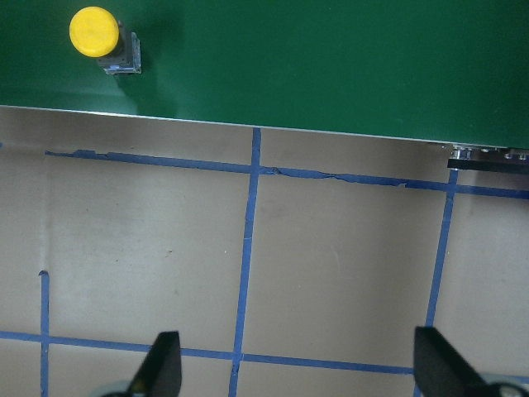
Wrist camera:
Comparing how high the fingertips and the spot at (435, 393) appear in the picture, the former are higher.
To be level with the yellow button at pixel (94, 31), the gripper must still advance 6.8 inches.
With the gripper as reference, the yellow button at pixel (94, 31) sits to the left.
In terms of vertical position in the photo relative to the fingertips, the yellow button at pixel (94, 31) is further up.
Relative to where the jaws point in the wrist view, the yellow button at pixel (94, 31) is 6.9 inches up.
